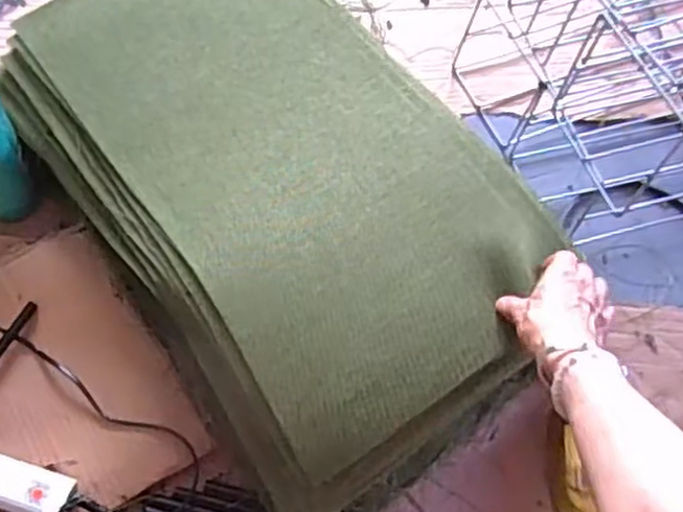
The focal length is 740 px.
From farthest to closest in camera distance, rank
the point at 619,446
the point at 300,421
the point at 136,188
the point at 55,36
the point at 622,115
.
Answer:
the point at 622,115 → the point at 55,36 → the point at 136,188 → the point at 300,421 → the point at 619,446

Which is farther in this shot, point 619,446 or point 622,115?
point 622,115

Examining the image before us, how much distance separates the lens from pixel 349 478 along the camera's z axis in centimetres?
61.8

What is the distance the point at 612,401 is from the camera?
1.566 ft

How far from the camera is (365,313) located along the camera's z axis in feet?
2.140

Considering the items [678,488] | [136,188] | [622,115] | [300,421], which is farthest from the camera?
[622,115]

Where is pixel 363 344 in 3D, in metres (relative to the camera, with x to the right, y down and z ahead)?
(0.018, 0.076, 0.647)

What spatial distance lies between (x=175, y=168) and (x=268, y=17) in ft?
0.720

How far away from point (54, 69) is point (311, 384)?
0.418 meters

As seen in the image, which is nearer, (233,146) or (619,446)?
(619,446)

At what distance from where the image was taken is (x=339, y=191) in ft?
2.285

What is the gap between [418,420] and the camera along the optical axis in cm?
64.9

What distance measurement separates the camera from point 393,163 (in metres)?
0.723

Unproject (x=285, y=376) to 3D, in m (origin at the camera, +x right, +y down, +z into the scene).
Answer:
(-0.048, 0.100, 0.625)

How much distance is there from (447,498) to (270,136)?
1.283 feet

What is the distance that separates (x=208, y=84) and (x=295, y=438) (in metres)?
0.371

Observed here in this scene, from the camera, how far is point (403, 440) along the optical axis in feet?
2.122

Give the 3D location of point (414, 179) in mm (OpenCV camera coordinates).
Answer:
(70, -75, 718)

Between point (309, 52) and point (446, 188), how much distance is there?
0.212m

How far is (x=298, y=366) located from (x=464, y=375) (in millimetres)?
146

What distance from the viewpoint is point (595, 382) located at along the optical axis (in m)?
0.501

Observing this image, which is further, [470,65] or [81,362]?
[470,65]

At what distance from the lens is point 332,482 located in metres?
0.612
